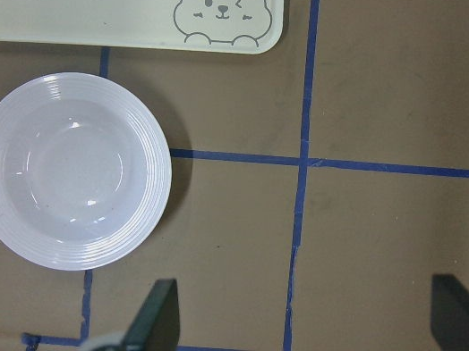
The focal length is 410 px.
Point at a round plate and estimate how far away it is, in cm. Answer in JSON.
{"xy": [77, 167], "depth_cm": 49.3}
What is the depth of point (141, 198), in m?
0.479
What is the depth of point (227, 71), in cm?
49.7
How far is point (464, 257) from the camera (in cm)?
50.7
